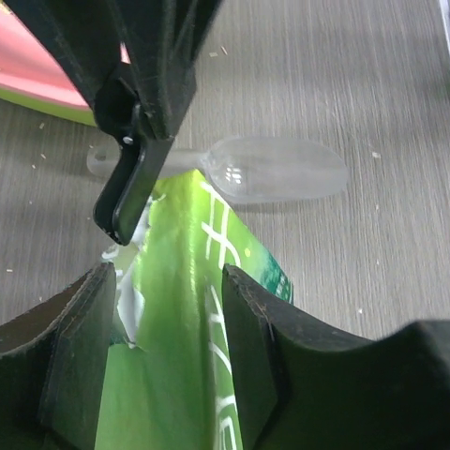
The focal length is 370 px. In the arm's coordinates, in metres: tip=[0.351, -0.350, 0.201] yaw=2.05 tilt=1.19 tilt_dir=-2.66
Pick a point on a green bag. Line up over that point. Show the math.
Green bag: pixel (168, 394)
Spot straight below the gripper: (167, 272)
Gap right in the picture ~ 0.001 m
Gap up in the picture ~ -0.046 m
Picture right, in the arm's axes = (cos(yaw), sin(yaw)) = (cos(2.05), sin(2.05)) = (-0.461, 0.887)
Picture up, in the arm's axes = (-sin(yaw), cos(yaw)) = (-0.887, -0.461)
Move = gap right * picture right + gap up * picture up = 0.001 * (-0.461, 0.887) + (-0.046) * (-0.887, -0.461) = (0.040, 0.022) m
Target = tip + move = (0.351, -0.350) + (0.040, 0.022) = (0.391, -0.328) m
Distance to move = sqrt(0.040**2 + 0.022**2) = 0.046 m
Lined up to begin with (within 0.02 m)? 0.046 >= 0.02, so no
